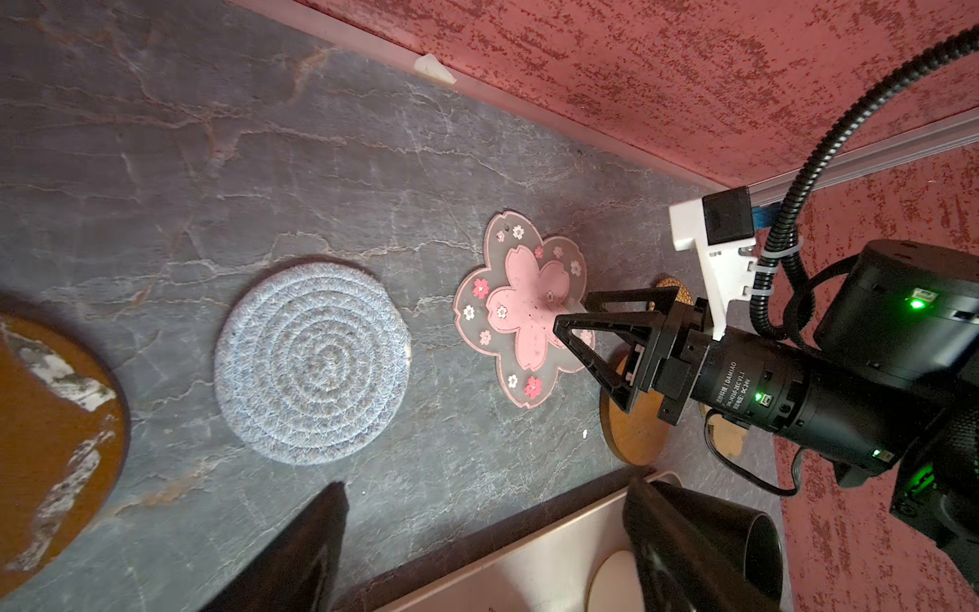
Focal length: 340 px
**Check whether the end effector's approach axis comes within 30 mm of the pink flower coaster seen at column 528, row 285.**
no

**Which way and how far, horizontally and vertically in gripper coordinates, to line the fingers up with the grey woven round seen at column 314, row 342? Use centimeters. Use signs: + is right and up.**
-10.0, -2.1

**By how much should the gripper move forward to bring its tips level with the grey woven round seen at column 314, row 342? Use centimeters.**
10.7

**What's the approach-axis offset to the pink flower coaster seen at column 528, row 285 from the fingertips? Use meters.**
0.214

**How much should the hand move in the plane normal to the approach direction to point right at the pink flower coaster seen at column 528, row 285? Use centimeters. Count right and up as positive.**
3.8, -3.5

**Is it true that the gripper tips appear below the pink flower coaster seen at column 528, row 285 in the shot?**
yes

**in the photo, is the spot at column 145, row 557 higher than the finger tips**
no

